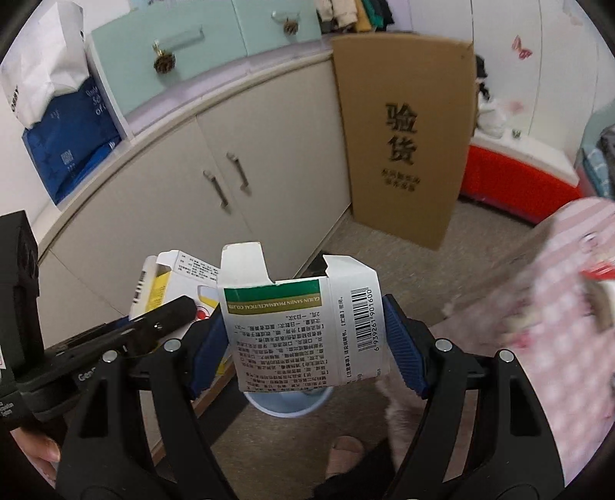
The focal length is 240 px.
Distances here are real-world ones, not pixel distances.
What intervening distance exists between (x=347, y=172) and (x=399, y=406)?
875 mm

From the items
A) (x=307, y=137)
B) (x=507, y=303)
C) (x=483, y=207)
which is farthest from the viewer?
(x=483, y=207)

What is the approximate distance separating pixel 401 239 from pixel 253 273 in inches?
39.83

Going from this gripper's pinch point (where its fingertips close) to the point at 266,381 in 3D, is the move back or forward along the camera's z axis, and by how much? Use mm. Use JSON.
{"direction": "back", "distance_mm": 36}

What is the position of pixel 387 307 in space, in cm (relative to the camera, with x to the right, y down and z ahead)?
(3.6, 3.2, 10.1)

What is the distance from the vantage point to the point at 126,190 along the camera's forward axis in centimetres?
32.0

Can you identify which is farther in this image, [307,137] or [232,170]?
[307,137]

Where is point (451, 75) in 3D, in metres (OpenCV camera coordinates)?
(0.379, -0.430, 0.437)

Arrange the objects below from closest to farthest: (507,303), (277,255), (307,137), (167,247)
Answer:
(507,303) < (167,247) < (307,137) < (277,255)

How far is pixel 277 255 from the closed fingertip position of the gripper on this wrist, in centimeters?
64.9

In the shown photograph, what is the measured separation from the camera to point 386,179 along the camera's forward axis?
0.848 meters

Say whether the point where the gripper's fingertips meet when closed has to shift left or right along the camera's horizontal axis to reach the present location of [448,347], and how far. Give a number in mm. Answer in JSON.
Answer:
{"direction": "right", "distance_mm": 49}

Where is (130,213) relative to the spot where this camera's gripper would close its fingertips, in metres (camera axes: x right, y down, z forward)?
(-0.324, -0.078, 0.211)

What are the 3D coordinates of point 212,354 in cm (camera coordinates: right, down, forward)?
(-3.7, 4.5, 7.8)

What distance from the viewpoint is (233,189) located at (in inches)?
21.03

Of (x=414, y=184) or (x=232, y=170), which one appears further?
(x=414, y=184)

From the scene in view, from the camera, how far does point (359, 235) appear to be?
1074mm

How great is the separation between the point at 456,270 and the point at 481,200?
43.6 centimetres

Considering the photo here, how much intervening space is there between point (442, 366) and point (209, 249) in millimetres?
546

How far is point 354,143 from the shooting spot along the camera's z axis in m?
0.815

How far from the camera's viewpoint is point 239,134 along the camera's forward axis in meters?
0.486

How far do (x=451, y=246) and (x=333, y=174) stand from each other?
0.616 m

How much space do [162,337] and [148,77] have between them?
0.512 meters

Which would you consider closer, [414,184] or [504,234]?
[414,184]

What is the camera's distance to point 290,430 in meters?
0.580

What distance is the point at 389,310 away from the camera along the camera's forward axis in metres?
0.099

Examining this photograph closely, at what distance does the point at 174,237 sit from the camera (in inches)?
17.32
